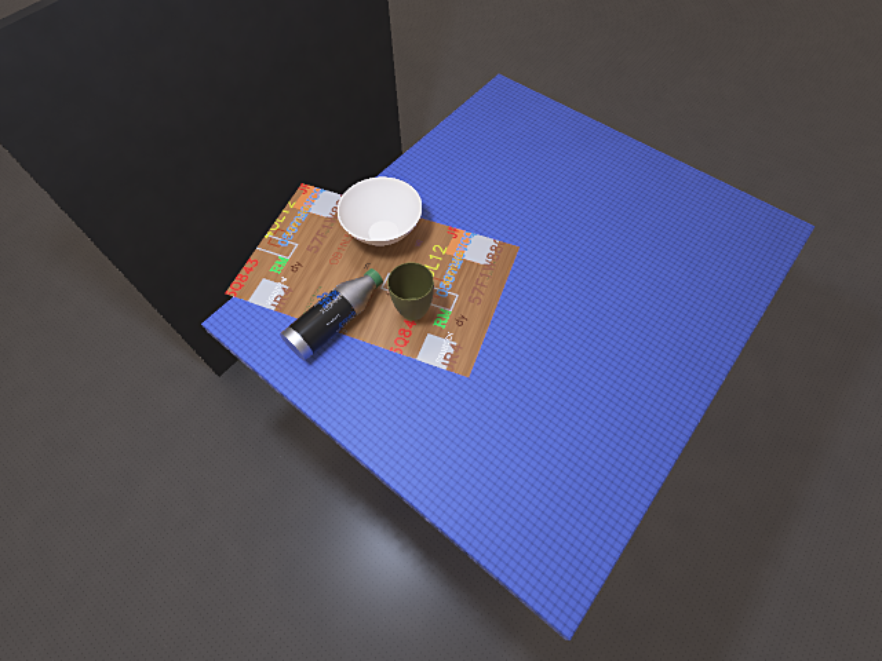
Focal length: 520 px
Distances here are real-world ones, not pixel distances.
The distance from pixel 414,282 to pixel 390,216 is 16.3 cm.
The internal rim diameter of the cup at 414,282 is 6.5 cm.
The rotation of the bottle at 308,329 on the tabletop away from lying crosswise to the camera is 48°.
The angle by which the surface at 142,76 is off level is 90°.
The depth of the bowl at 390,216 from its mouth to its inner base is 6.0 cm.
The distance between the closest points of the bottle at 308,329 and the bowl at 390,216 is 4.0 cm.
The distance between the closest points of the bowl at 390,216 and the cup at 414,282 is 6.2 cm.
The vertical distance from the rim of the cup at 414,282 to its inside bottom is 7.6 cm.
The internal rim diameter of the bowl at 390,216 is 13.3 cm.
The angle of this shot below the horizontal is 61°.
